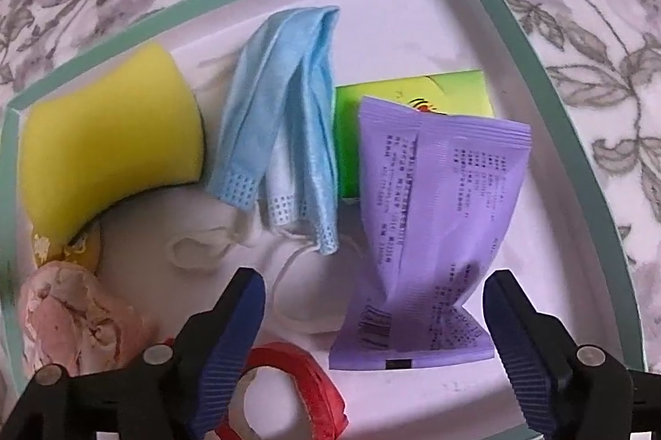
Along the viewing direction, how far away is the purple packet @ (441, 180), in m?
0.133 meters
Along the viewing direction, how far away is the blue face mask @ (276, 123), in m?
0.131 meters
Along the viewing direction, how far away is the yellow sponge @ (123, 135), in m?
0.151 meters
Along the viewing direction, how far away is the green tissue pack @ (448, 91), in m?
0.156 meters
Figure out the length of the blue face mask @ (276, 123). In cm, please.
8.0 centimeters
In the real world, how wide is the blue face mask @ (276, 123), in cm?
4.1 centimeters
